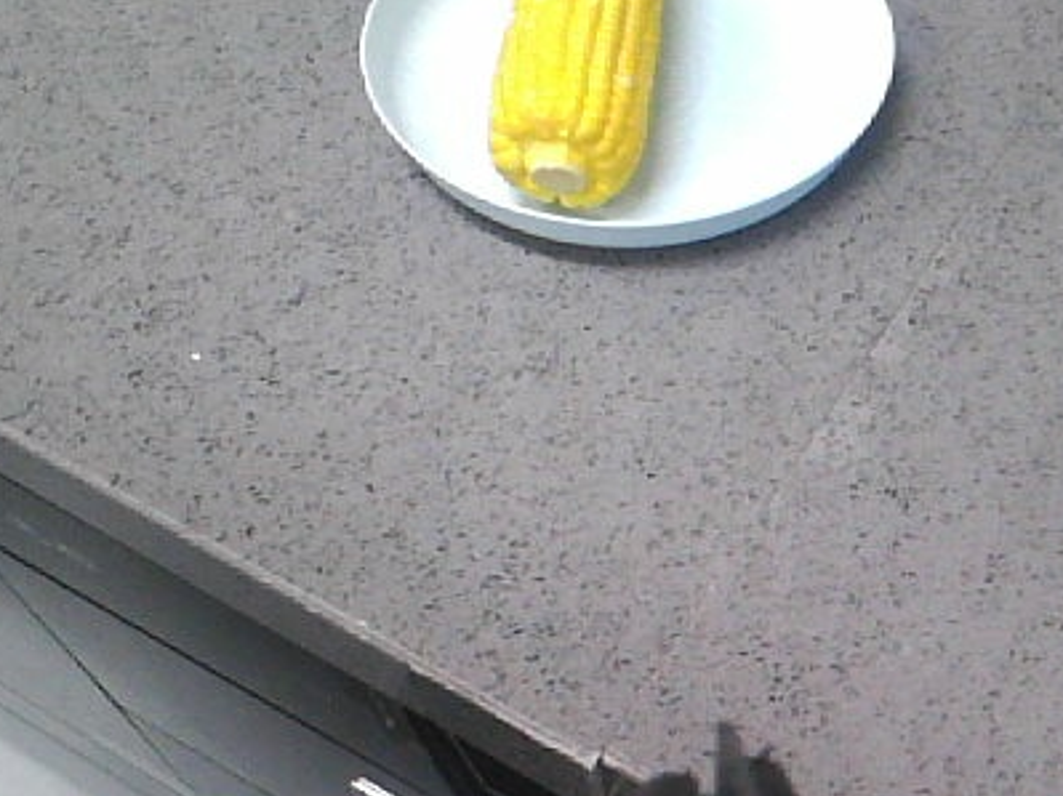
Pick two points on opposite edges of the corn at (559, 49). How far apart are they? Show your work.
Actual size ≈ 5.1 cm
Opposite edges: (502, 42), (658, 62)
Apparent size = sqrt((658 - 502)^2 + (62 - 42)^2) = 157 px
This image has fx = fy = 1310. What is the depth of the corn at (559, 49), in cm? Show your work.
Distance = focal length * actual size / apparent size = 1310 * 5.1 / 157 = 42.6 cm
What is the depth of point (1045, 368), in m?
0.408
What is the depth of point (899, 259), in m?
0.431
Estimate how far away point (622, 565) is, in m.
0.367
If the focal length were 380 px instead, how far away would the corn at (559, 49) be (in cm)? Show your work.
Distance = focal length * actual size / apparent size = 380 * 5.1 / 157 = 12.3 cm
